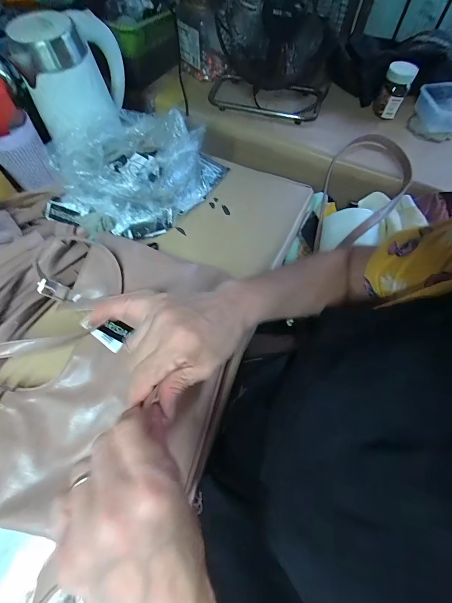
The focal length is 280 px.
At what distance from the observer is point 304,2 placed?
729 millimetres

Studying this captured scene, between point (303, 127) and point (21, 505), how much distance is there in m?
0.909

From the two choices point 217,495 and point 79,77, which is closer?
point 217,495

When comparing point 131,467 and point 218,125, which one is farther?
point 218,125

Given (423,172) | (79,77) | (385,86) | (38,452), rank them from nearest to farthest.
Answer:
1. (38,452)
2. (79,77)
3. (385,86)
4. (423,172)

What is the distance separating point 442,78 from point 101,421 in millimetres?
1091

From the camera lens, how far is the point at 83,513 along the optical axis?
152 millimetres

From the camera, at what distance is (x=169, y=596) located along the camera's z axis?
154mm

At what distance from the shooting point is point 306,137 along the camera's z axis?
2.439ft

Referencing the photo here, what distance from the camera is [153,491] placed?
15.1cm

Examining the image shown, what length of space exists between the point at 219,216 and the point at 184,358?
41.3 centimetres

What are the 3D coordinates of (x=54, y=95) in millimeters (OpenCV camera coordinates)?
(-300, -360, 497)

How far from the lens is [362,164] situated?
676 millimetres

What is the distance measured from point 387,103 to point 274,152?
31.2cm

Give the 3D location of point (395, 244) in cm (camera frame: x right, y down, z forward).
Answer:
(17.7, -5.9, 29.7)

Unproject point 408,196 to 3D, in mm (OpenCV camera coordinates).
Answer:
(385, -221, 600)

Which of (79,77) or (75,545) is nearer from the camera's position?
(75,545)

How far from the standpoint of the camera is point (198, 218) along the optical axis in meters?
0.563

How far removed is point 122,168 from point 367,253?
1.536 ft

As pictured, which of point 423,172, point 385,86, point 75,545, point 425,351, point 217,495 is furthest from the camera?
point 423,172

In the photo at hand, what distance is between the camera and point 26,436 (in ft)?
1.159

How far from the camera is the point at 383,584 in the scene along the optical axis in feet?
0.578

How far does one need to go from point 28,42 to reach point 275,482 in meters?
0.726
